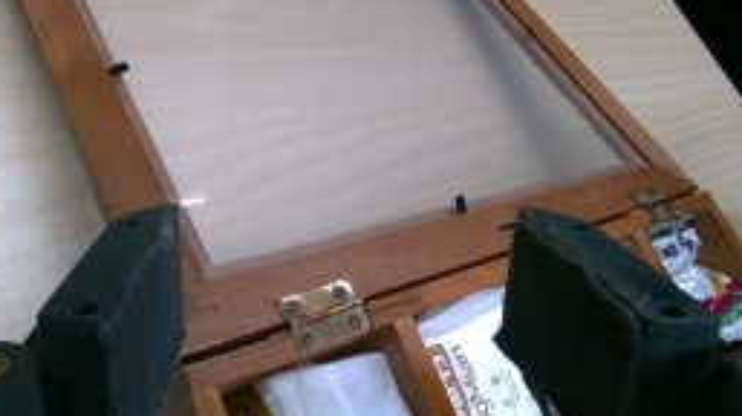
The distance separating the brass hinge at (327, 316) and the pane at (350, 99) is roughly 143 mm.
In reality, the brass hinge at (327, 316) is 14 mm wide.
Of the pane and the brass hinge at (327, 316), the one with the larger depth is the pane.
